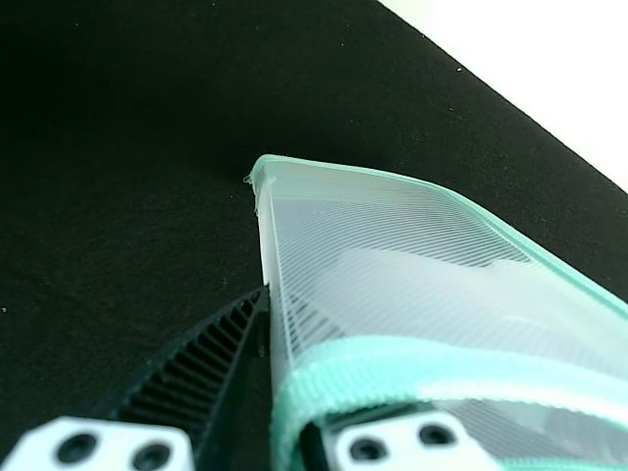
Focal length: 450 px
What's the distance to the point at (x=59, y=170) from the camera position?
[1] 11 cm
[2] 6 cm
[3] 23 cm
[3]
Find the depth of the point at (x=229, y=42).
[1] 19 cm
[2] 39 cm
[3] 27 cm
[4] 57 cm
[3]
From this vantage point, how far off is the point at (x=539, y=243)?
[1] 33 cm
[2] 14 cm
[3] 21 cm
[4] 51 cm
[1]
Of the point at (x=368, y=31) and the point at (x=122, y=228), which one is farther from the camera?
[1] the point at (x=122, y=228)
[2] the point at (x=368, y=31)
[2]
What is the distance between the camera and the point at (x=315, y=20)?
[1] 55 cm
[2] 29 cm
[2]
